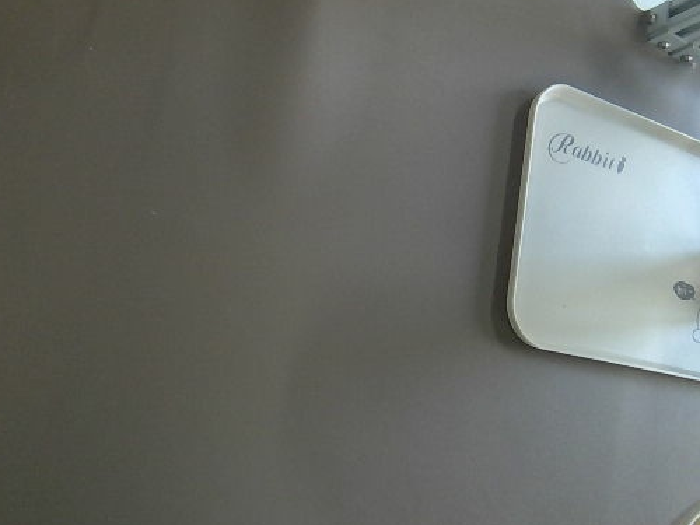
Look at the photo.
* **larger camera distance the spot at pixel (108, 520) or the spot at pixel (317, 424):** spot at pixel (317, 424)
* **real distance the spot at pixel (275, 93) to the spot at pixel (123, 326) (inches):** 7
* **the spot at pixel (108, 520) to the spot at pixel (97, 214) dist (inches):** 7
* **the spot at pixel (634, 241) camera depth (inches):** 23
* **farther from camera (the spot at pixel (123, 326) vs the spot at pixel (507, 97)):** spot at pixel (507, 97)
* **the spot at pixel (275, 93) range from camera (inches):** 18
